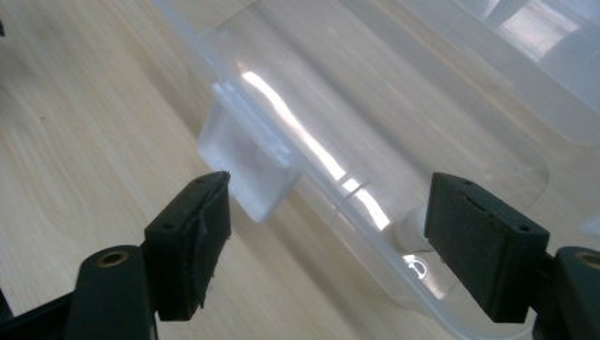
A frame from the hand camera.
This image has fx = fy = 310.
(1) How far away from the viewer does the spot at pixel (388, 145) sit? Measure in centimetres. Reply in plain English.
Solution: Close to 26.2 centimeters.
(2) How far away from the viewer does the spot at pixel (280, 163) sit? Measure in centimetres. Reply in plain English.
Solution: Close to 15.2 centimeters.
(3) How far away from the viewer does the spot at pixel (193, 291) sit? Measure in centimetres. Reply in plain English.
Solution: Close to 7.3 centimeters.
(4) How far away from the viewer does the spot at pixel (106, 121) sit? Measure in centimetres. Reply in plain English.
Solution: Close to 27.0 centimeters.
(5) How far away from the viewer does the spot at pixel (306, 196) sit? Measure in centimetres. Reply in plain English.
Solution: Close to 24.9 centimeters.
